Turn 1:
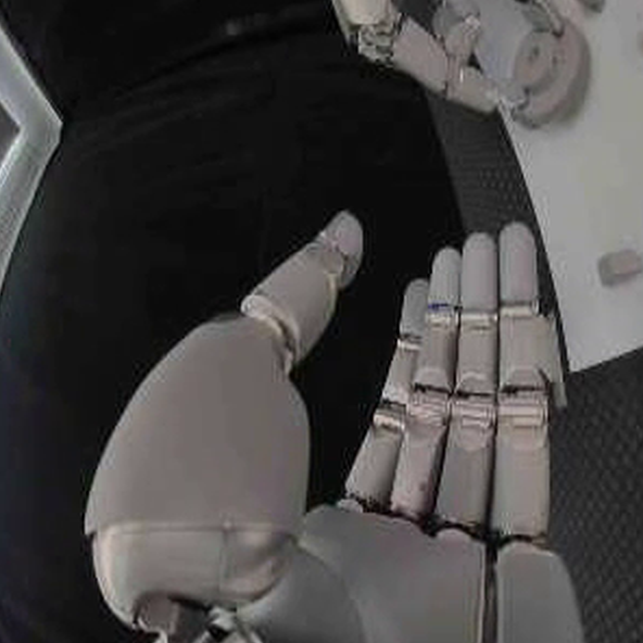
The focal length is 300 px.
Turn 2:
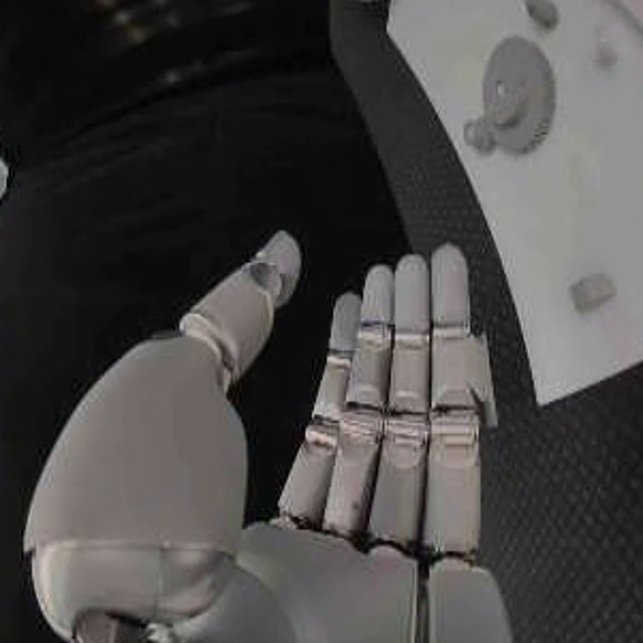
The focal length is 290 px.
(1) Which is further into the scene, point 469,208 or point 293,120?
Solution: point 293,120
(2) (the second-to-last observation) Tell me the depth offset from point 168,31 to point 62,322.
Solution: -26.4 cm
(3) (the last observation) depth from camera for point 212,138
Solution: 97.4 cm
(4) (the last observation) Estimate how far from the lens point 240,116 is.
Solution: 103.3 cm
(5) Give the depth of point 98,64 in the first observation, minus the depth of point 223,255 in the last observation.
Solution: 25.0 cm
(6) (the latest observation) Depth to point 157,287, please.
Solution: 71.4 cm
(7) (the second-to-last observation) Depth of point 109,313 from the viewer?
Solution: 74.8 cm
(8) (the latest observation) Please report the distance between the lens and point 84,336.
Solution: 63.4 cm
